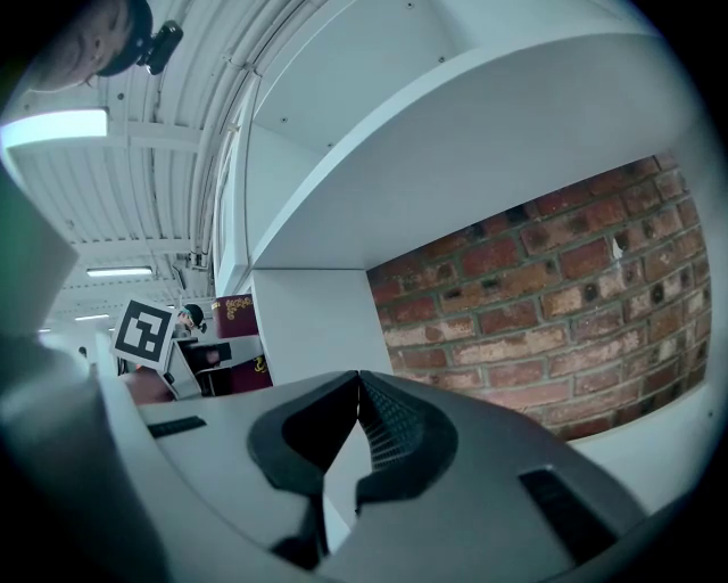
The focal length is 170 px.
What's the z-distance of point <312, 333> from the camera? Reply in plain English. I'd estimate 22.6 cm.
How far does the book at <236, 310> lie from the point of view of this shot? Reply in plain English. The book at <236, 310> sits about 19.1 cm away.
Would you say point <378, 157> sits under 5 cm away from the camera? (Y/N) N.
I'd like the distance from the camera to point <424, 148>. Reply in plain English. About 8.4 cm.
Where along the depth axis is point <258, 367>, counting from the camera? Reply in plain English. About 18.8 cm from the camera.
I want to know how far point <361, 139> is from the camera. Reply in plain English. I'd estimate 7.3 cm.
Please report how much more distance separates the camera from point <379, 288> than from point <345, 293>. Reply in plain English. The gap is 13.6 cm.
